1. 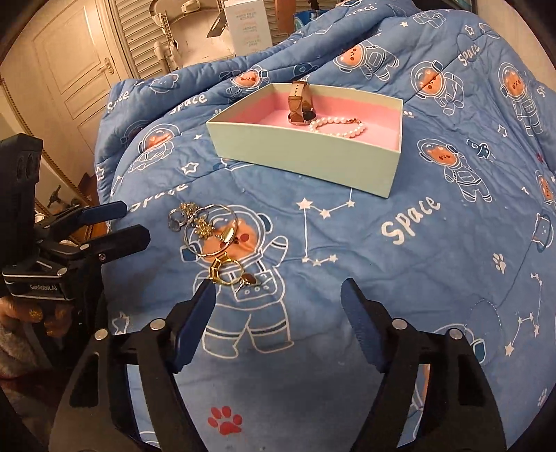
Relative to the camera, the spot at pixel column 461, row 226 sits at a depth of 14.1 centimeters.
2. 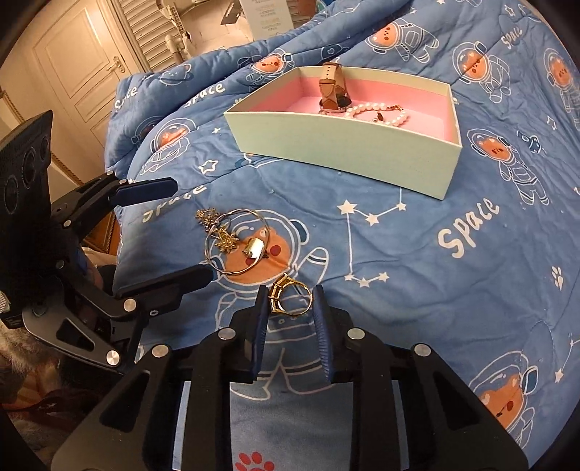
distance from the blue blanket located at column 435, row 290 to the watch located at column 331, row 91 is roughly 21.5 centimeters
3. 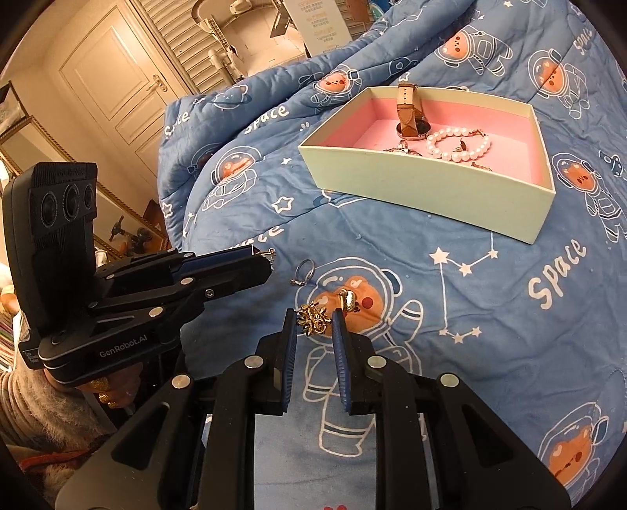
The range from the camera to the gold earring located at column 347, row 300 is 15.1 centimeters.
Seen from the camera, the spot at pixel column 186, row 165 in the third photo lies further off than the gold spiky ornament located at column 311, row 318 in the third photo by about 20.6 centimeters.
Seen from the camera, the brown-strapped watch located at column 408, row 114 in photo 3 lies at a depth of 19.4 centimeters.
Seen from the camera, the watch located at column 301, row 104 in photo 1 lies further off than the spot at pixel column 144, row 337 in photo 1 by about 18.3 centimeters.
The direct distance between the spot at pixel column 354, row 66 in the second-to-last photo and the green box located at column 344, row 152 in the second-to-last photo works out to 24.6 centimeters.
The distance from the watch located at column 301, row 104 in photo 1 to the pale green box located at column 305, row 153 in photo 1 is 11.0 centimeters.
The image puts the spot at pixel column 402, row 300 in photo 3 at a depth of 13.9 centimeters.
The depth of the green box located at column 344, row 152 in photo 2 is 15.5 centimeters.
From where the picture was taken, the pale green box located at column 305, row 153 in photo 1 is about 18.2 centimeters away.
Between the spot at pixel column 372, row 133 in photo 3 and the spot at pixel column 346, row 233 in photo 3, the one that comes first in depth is the spot at pixel column 346, row 233 in photo 3.
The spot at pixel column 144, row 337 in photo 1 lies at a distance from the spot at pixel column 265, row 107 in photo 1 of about 32.3 centimeters.
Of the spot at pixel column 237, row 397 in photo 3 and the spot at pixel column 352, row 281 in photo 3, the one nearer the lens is the spot at pixel column 237, row 397 in photo 3.
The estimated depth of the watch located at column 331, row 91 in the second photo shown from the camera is 20.3 centimeters.
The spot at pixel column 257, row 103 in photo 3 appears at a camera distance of 31.1 centimeters.
